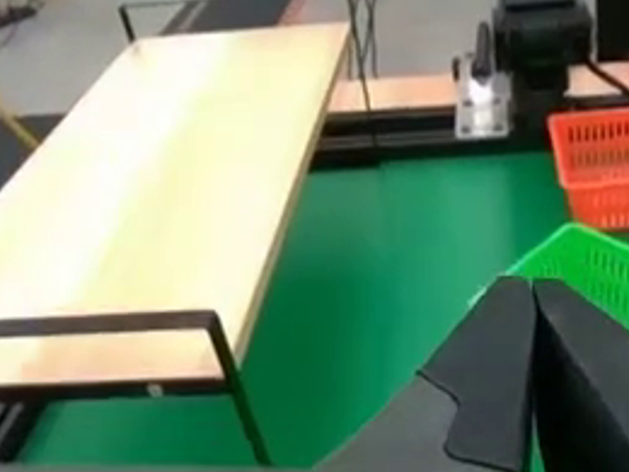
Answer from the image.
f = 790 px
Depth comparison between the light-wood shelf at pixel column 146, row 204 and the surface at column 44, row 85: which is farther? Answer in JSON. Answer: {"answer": "surface at column 44, row 85"}
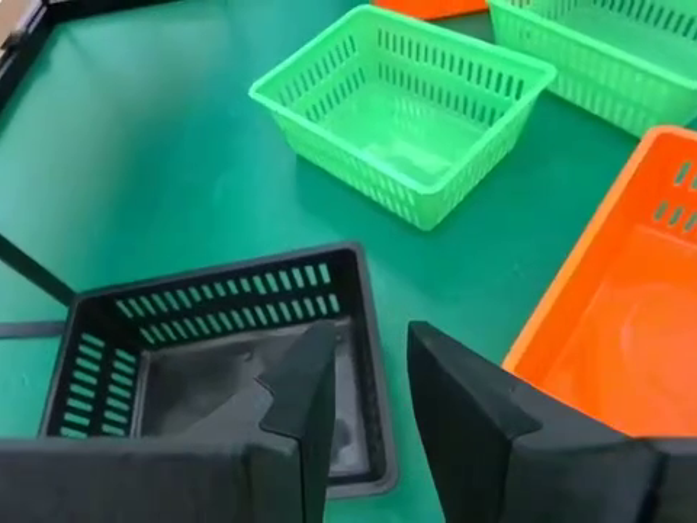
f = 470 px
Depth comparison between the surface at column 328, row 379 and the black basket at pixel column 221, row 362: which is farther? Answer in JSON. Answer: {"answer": "black basket at pixel column 221, row 362"}
